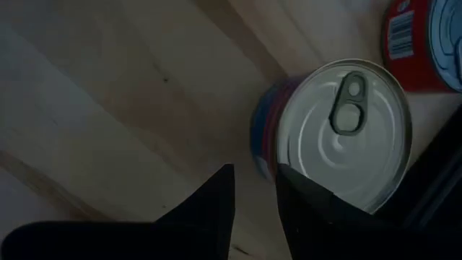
Robot gripper question: is the barcode seen at (401, 36) within 8 cm of the fingertips in a straight line?
No.
Which way does the silver-topped pull-tab tin seen at (346, 130) have to go in the picture to reach the barcode seen at (401, 36)? Up or down?
Up.
As seen in the picture, which way should the gripper move horizontally to close the gap between itself and the silver-topped pull-tab tin seen at (346, 130)?
Right.
